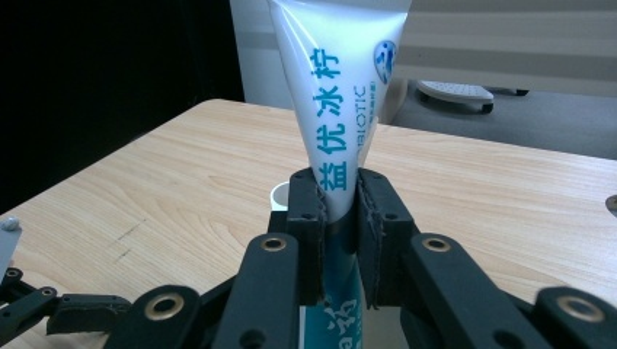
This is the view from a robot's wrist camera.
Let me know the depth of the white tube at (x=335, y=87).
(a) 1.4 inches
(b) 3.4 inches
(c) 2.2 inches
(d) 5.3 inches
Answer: (b) 3.4 inches
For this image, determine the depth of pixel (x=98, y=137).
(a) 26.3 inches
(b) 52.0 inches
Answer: (b) 52.0 inches
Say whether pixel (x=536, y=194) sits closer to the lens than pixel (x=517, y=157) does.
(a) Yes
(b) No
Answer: (a) Yes
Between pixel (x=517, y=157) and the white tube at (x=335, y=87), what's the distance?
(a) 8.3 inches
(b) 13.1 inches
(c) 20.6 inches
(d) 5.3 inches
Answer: (b) 13.1 inches
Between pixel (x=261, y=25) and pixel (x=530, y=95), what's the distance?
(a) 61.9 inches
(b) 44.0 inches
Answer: (a) 61.9 inches
